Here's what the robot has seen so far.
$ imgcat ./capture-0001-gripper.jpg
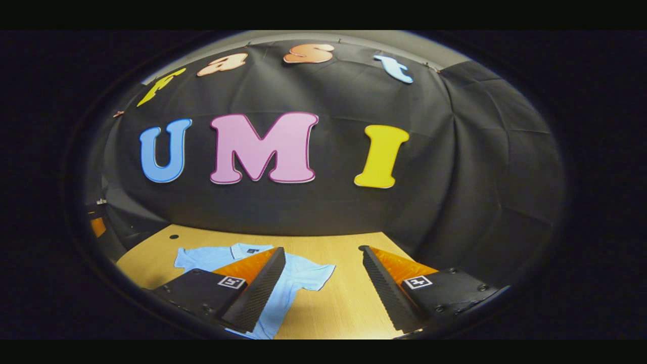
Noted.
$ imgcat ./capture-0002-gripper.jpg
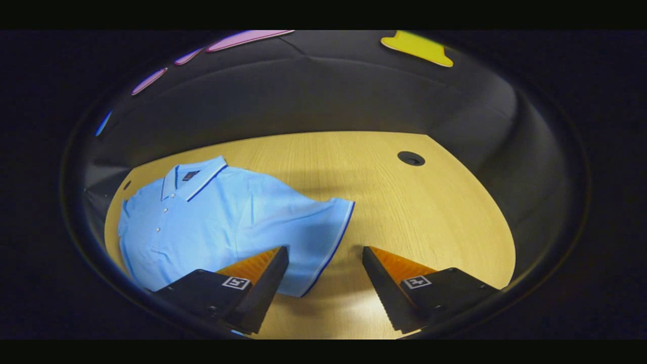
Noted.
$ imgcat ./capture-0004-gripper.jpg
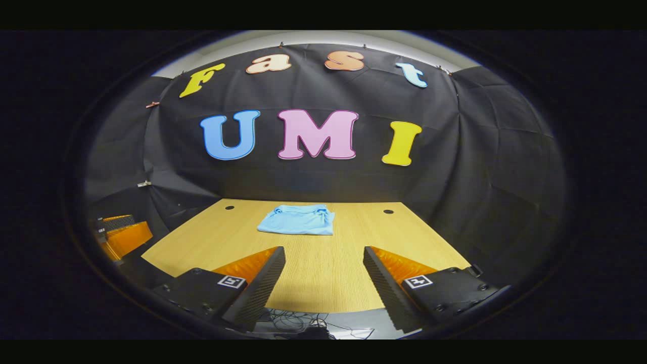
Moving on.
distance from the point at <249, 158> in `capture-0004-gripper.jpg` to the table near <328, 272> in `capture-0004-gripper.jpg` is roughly 38.8 centimeters
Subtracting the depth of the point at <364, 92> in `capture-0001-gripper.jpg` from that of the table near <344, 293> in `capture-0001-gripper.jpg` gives -10.1 centimeters.
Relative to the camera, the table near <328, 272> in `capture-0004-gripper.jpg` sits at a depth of 23.1 centimeters.
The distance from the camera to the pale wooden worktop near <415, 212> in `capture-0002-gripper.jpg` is 21.4 centimeters.
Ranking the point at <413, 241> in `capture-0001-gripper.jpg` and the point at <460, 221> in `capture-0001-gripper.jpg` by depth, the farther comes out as the point at <413, 241> in `capture-0001-gripper.jpg`.
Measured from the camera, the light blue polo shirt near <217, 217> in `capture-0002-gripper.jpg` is 19.8 centimeters away.
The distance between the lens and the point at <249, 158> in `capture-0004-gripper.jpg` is 42.6 centimeters.
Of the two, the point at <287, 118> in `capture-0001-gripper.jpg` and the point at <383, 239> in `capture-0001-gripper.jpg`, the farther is the point at <383, 239> in `capture-0001-gripper.jpg`.
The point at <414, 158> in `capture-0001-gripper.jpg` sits 64.1 centimeters from the camera.
